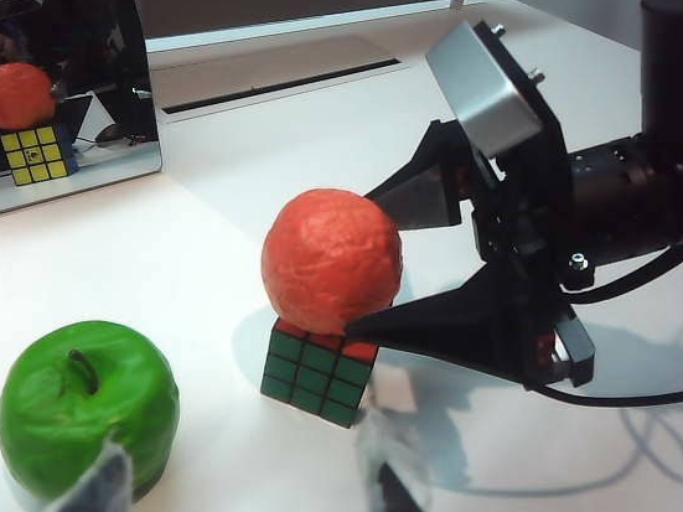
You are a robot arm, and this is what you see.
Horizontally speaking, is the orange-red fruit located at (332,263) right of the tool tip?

Yes.

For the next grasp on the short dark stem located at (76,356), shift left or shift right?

Left.

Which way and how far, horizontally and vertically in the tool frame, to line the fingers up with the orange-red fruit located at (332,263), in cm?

Right 2.2 centimeters, down 5.0 centimeters.

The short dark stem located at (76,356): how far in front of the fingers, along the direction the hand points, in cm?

~12.5 centimeters.

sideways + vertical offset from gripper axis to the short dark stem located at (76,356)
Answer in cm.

Left 8.8 centimeters, down 7.7 centimeters.

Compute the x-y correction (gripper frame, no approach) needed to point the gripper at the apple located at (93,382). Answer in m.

Left 0.084 meters, down 0.093 meters.

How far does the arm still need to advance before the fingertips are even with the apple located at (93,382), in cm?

~12.6 centimeters.

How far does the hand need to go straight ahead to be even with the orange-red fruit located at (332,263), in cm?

~15.9 centimeters.

